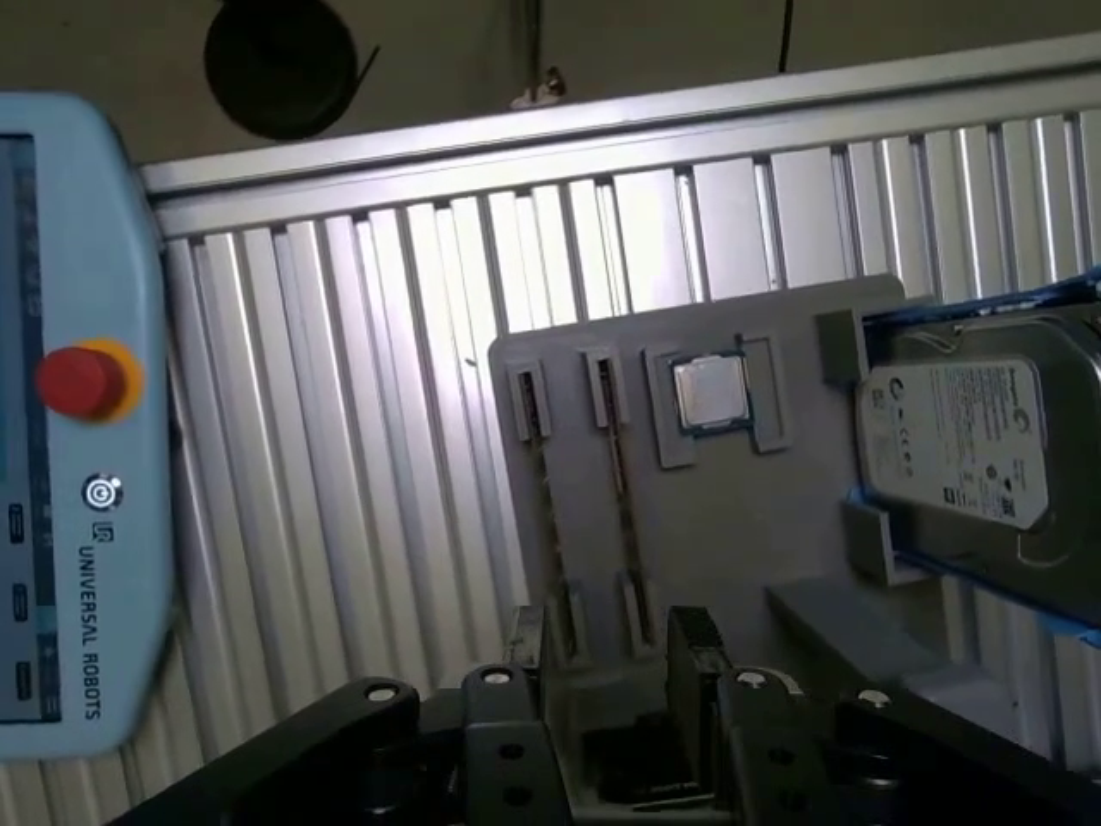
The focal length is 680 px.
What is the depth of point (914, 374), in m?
0.28
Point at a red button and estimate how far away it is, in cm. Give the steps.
Pixel: (78, 379)
Edges: (71, 417), (88, 350)
Size in the image = sqrt((88 - 71)**2 + (417 - 350)**2) = 69 px
Actual size ~ 2.8 cm
Depth = focal length * actual size / size in the image = 680 * 2.8 / 69 = 27.6 cm
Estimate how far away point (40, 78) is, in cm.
108.0
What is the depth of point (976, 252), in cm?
33.9
